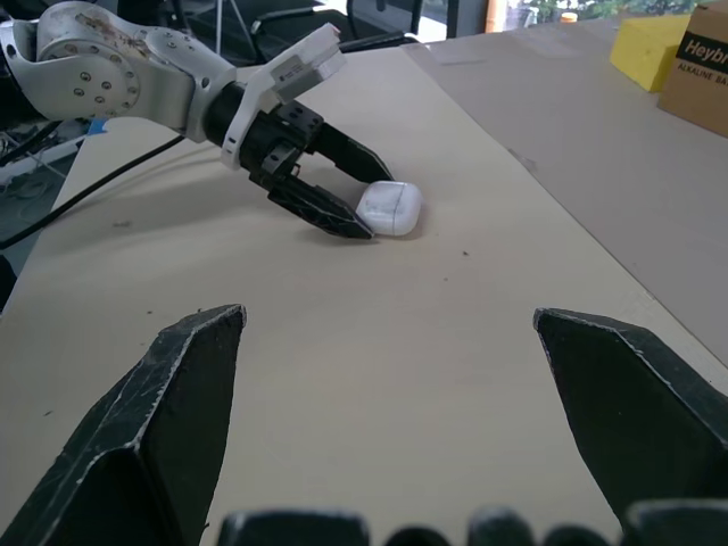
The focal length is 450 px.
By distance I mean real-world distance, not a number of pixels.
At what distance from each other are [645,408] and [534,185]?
1.119 feet

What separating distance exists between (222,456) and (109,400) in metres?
0.027

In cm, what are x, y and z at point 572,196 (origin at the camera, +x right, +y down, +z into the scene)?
(17.1, -6.4, 36.8)

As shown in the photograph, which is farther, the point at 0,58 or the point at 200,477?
the point at 0,58

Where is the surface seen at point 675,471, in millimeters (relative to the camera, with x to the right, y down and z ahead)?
(44, 28, 63)

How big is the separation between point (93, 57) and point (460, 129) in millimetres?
322

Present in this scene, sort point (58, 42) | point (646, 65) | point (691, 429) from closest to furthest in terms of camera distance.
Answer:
point (691, 429) < point (58, 42) < point (646, 65)

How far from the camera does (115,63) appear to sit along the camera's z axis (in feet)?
0.911

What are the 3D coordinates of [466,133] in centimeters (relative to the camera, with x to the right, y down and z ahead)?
(10.0, -14.0, 44.7)

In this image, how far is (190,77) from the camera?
0.303 m

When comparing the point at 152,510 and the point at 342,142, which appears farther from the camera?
the point at 342,142

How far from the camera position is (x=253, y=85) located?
29.3 cm

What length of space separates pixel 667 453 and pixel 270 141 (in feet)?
0.944

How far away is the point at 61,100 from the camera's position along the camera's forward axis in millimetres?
280

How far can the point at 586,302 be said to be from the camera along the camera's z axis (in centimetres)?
28.2

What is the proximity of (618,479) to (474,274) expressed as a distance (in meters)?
0.228

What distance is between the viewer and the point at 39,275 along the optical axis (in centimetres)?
32.0

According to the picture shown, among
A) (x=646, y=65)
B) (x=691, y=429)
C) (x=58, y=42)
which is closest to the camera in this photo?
(x=691, y=429)

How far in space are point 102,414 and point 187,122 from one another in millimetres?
305

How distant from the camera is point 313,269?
0.305 meters

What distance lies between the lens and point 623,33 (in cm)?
50.9

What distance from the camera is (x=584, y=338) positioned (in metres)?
0.086

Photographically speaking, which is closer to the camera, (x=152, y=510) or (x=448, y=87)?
(x=152, y=510)
